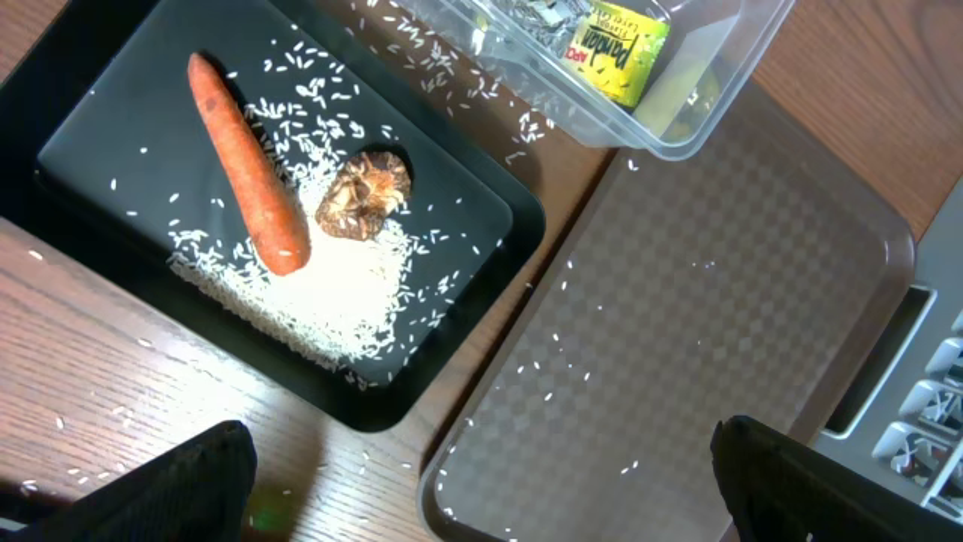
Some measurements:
According to the wrist camera, the yellow-green wrapper sits relative to the claw's center line at 7 centimetres up.
The forward distance from the fingertips along the tool axis to the yellow-green wrapper is 29 centimetres.
In the gripper frame, the shallow black tray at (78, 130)'s up/down displacement from the approach line is 2 centimetres up.
To reach the shallow black tray, the hand has to go left.
Only counting the approach direction, the shallow black tray is forward of the fingertip plane by 22 centimetres.
Measured sideways from the fingers, the position of the yellow-green wrapper is 9 centimetres to the right.
